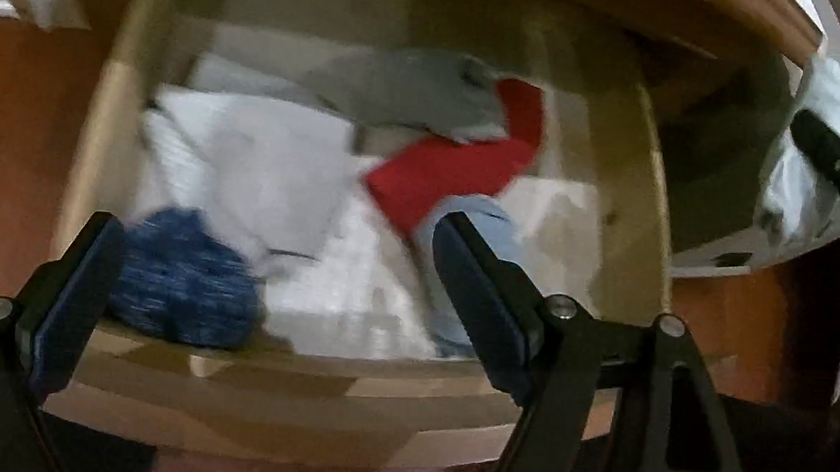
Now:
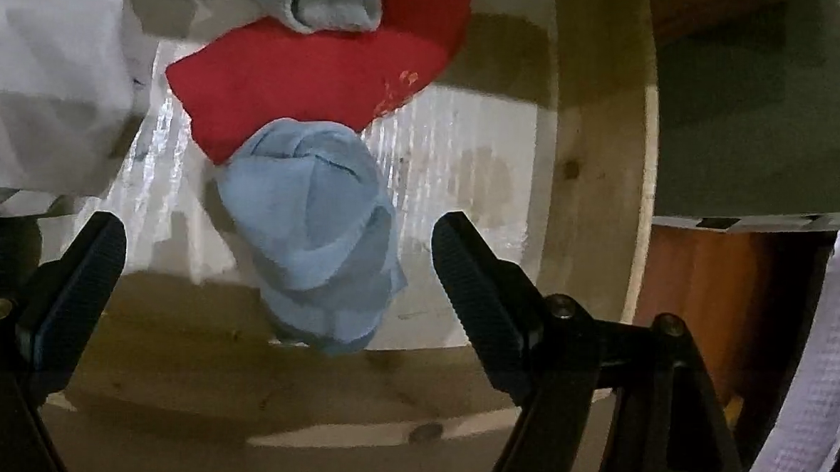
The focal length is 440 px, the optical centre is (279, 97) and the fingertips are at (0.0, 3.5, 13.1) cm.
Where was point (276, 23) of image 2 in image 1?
[443, 138]
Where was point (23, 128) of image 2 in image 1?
[292, 210]
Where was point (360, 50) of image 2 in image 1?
[492, 152]
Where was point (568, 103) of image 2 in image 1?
[603, 176]
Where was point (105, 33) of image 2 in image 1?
[340, 146]
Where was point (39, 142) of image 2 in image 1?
[301, 220]
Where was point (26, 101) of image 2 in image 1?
[296, 191]
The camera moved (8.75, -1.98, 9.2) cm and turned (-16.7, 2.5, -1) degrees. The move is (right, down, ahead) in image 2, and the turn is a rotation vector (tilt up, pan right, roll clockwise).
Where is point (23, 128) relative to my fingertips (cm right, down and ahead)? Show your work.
Same point in image 1: (292, 210)
Lens distortion: too large to triangulate
Depth ≈ 13.6 cm
Right of the camera ≈ -9.1 cm
Down from the camera ≈ 1.1 cm
From the fingertips = (right, down, depth) - fingertips = (-9.1, 1.1, 13.6) - (0.0, 3.5, 13.1) = (-9.1, -2.4, 0.5) cm
Would the fingertips close on that exact spot? no
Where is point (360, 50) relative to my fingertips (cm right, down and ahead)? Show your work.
Same point in image 1: (492, 152)
Lens distortion: too large to triangulate
Depth ≈ 14.9 cm
Right of the camera = (x - centre x) * depth / focal length = (360 - 279) * 14.9 / 440 = 2.7 cm
Down from the camera = (y - centre y) * depth / focal length = (50 - 97) * 14.9 / 440 = -1.6 cm
From the fingertips = (right, down, depth) - fingertips = (2.7, -1.6, 14.9) - (0.0, 3.5, 13.1) = (2.7, -5.1, 1.8) cm
Would the fingertips close on that exact spot? no
